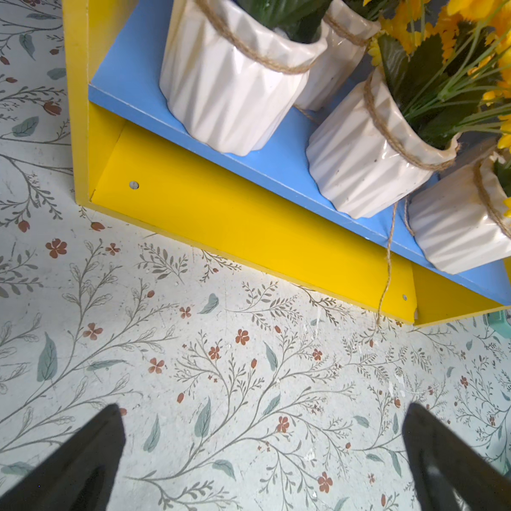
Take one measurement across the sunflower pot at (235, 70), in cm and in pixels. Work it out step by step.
True size ≈ 9.3 cm
Edges: (163, 60), (299, 94)
Size in the image = sqrt((299 - 163)^2 + (94 - 60)^2) = 140 px
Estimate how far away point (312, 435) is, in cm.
31.9
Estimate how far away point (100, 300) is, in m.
0.26
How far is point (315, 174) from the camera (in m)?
0.26
